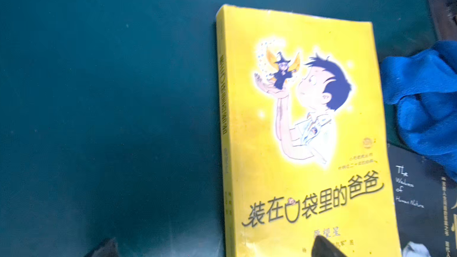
is it lined up with the yellow book at 301,135 within 3 centimeters or not
(Y/N) N
What left-right shift would put the TCP in line with the crumpled blue cloth at 442,111? No need to be exact. Reply in plain English. The lateral shift required before the jaws line up with the crumpled blue cloth at 442,111 is 22 centimeters to the right.
If we only count the gripper's forward direction, how far is the yellow book at 301,135 from the fingertips? No need to be exact. Reply in plain English. The yellow book at 301,135 lies ahead of the gripper tips, along the gripper axis, by 6 centimeters.
In gripper-forward terms, how far away is the crumpled blue cloth at 442,111 from the tips? No need to be exact. Reply in plain English. In the pointing direction, the distance still to close between the jaws and the crumpled blue cloth at 442,111 is 11 centimeters.
